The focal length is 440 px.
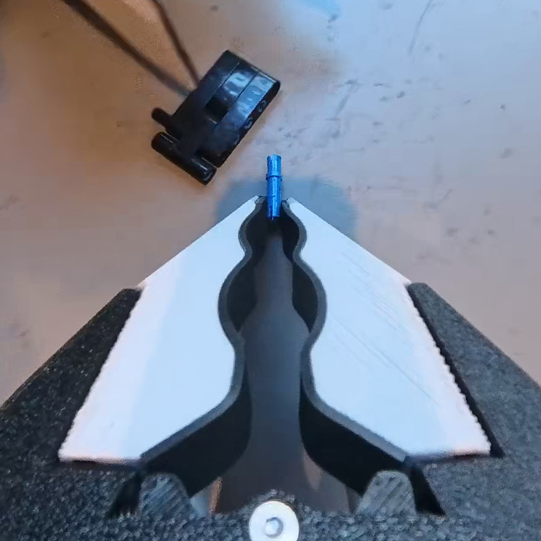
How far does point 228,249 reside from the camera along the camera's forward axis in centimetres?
10.9

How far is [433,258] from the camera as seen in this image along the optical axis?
146mm

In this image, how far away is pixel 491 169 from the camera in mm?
148

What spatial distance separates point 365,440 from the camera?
67 millimetres

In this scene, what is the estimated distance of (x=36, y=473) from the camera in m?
0.063

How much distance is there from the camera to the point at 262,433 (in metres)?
0.143

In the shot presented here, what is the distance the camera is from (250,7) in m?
0.168

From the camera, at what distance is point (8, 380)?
0.154m

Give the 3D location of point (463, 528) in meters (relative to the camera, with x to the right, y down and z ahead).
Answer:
(0.023, 0.030, 0.053)

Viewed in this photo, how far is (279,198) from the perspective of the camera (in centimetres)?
14.5
